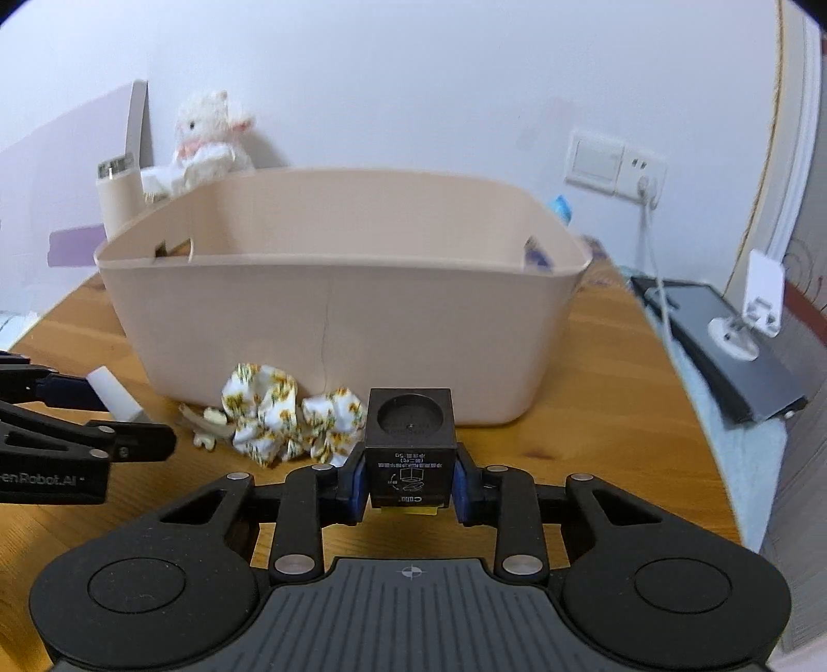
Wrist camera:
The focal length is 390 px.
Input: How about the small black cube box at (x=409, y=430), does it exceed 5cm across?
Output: nope
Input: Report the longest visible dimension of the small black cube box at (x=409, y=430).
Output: 4.0cm
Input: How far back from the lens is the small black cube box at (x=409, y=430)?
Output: 12.5cm
